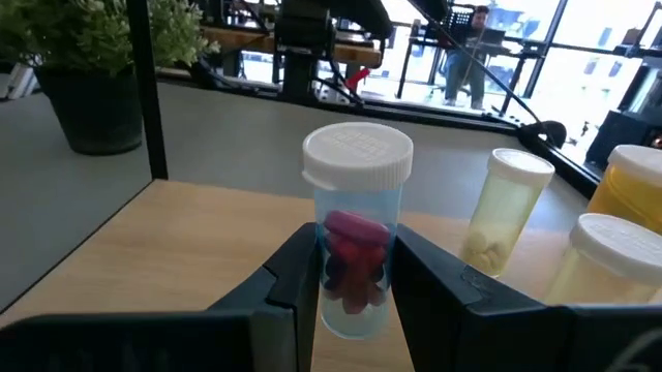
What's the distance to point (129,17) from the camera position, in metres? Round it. Looks like 0.17 metres.
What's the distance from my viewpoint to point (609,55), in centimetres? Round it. Point (609,55) sits about 273 centimetres away.
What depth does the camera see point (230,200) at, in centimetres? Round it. 21 centimetres from the camera.
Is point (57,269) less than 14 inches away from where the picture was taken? yes
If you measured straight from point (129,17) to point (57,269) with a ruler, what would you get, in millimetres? They're about 128 millimetres apart.
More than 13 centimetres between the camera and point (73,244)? yes
